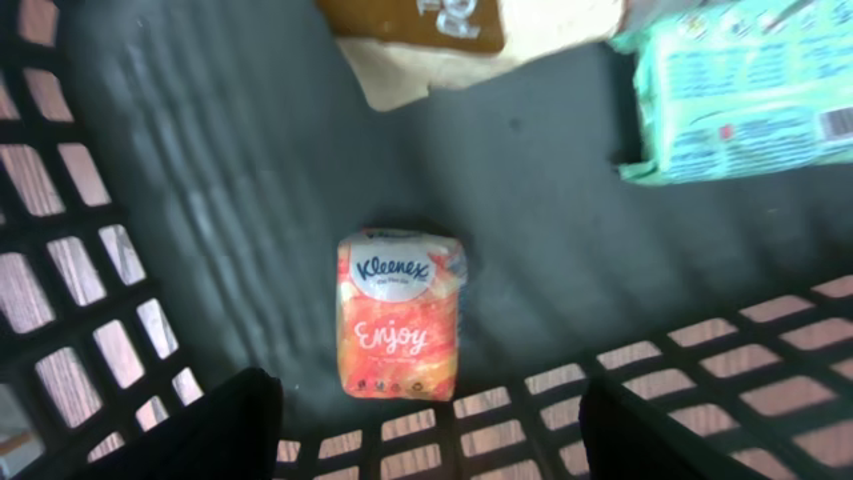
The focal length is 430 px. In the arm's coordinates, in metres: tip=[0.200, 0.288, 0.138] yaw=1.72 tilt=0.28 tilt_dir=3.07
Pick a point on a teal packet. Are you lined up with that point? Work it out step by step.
Teal packet: pixel (744, 78)
Spot straight below the gripper: (413, 282)
Offset right in the picture ≈ 0.139 m
Offset up in the picture ≈ 0.086 m
Picture right, in the arm's axes = (cos(yaw), sin(yaw)) = (cos(1.72), sin(1.72)) = (-0.149, 0.989)
Picture up, in the arm's axes = (-sin(yaw), cos(yaw)) = (-0.989, -0.149)
Move = offset right × picture right + offset up × picture up = 0.139 × (-0.149, 0.989) + 0.086 × (-0.989, -0.149) = (-0.106, 0.125) m
New position = tip + move = (0.200, 0.288) + (-0.106, 0.125) = (0.094, 0.413) m
Distance to move = √((-0.106)² + 0.125²) = 0.164 m
Lined up (within 0.02 m)? 0.164 ≥ 0.02, so no
